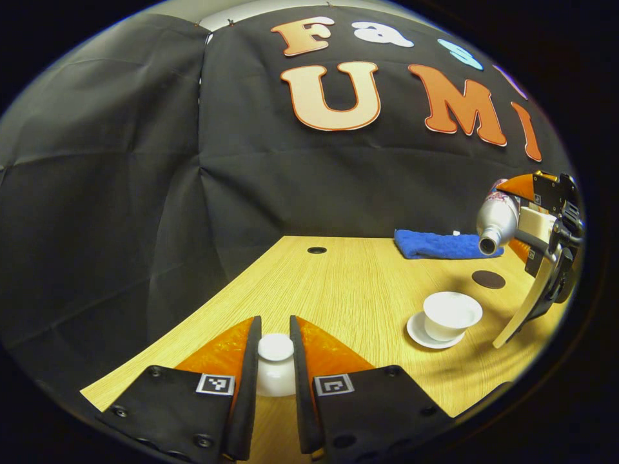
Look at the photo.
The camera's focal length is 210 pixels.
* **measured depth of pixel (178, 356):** 0.167 m
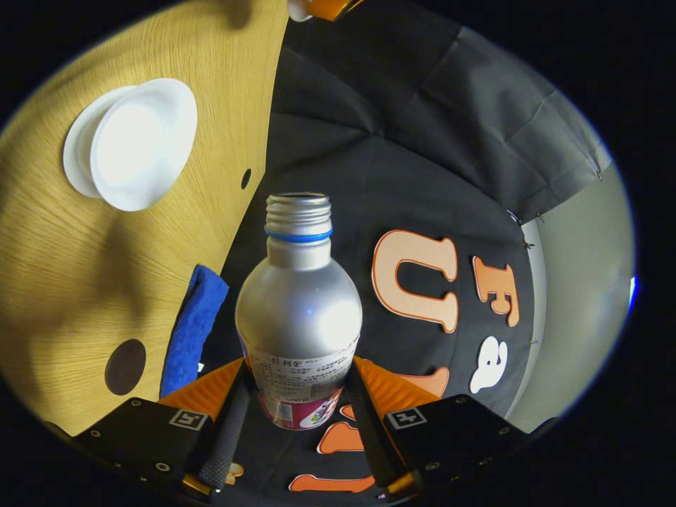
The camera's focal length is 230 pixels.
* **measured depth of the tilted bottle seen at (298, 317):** 0.081 m
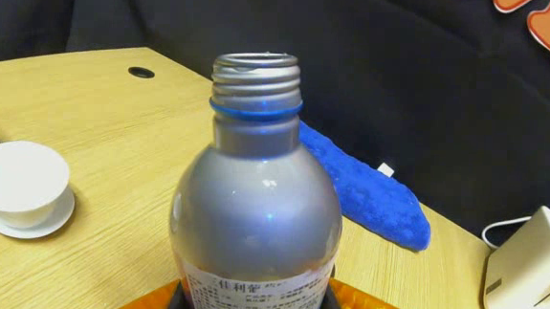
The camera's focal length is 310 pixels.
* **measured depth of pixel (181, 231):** 0.089 m
